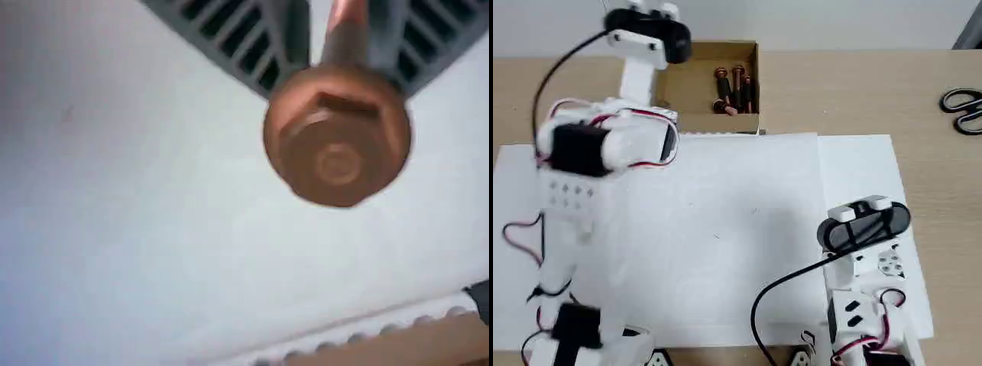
[INFO] measured depth of the point at <91, 330>: 30.6 cm.
[INFO] the point at <83, 313> camera range: 30.9 cm.
[INFO] the point at <81, 328> observed depth: 30.7 cm.
[INFO] the point at <400, 304> z-depth: 29.4 cm.
[INFO] depth of the point at <410, 301>: 29.4 cm.
